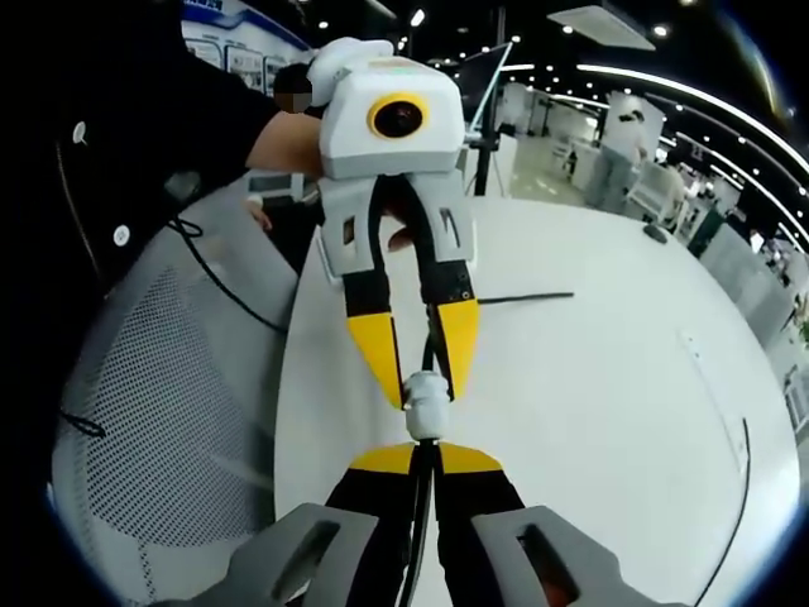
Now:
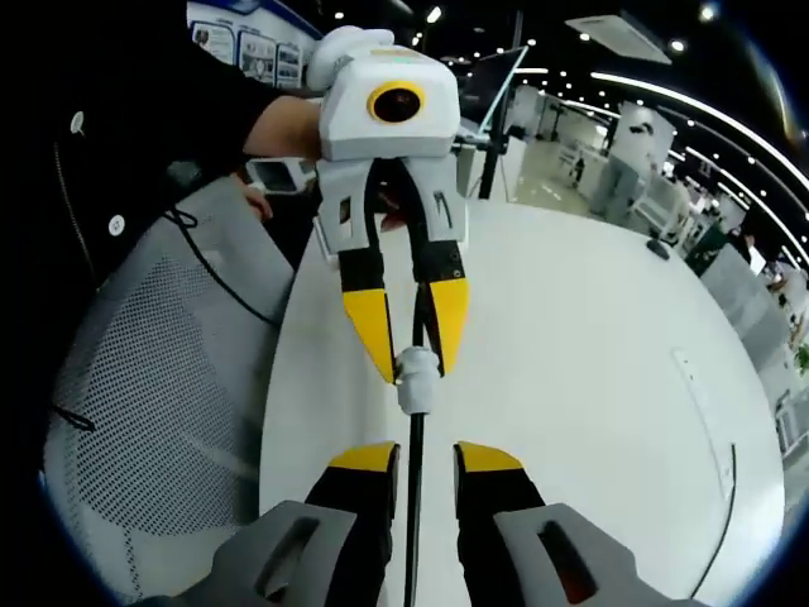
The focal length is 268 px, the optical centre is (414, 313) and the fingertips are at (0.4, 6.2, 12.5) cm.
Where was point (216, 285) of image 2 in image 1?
[222, 293]
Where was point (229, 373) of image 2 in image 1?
[237, 379]
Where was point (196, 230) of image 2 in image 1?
[200, 240]
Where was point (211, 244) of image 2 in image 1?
[215, 254]
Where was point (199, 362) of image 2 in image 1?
[207, 369]
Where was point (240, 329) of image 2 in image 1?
[247, 336]
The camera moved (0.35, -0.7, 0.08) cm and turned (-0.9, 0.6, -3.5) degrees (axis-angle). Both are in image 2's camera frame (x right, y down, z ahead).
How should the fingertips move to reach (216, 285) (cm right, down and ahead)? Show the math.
Same point in image 1: (222, 293)
Lens distortion: too large to triangulate
Estimated depth ≈ 20.8 cm
Right of the camera ≈ -19.3 cm
Down from the camera ≈ -2.7 cm
From the fingertips = (right, down, depth) - fingertips = (-19.3, -2.7, 20.8) - (0.4, 6.2, 12.5) = (-19.7, -8.9, 8.3) cm
Between the fingers? no
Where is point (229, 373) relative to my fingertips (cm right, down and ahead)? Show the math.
Same point in image 1: (237, 379)
Lens distortion: too large to triangulate
Estimated depth ≈ 20.1 cm
Right of the camera ≈ -17.2 cm
Down from the camera ≈ 5.6 cm
From the fingertips = (right, down, depth) - fingertips = (-17.2, 5.6, 20.1) - (0.4, 6.2, 12.5) = (-17.6, -0.6, 7.6) cm
Between the fingers? no
